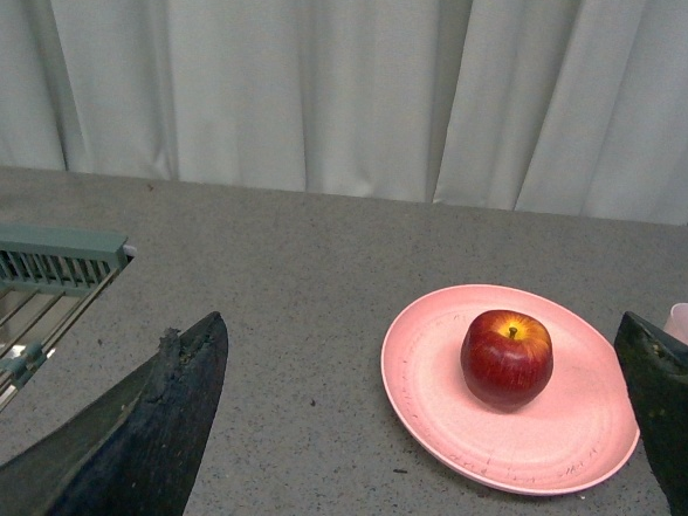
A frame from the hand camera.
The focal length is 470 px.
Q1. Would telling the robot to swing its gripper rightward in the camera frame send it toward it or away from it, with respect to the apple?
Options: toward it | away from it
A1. toward it

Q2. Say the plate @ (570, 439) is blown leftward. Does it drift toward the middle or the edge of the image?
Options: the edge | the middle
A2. the middle

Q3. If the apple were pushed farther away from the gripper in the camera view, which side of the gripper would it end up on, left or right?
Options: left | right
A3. right

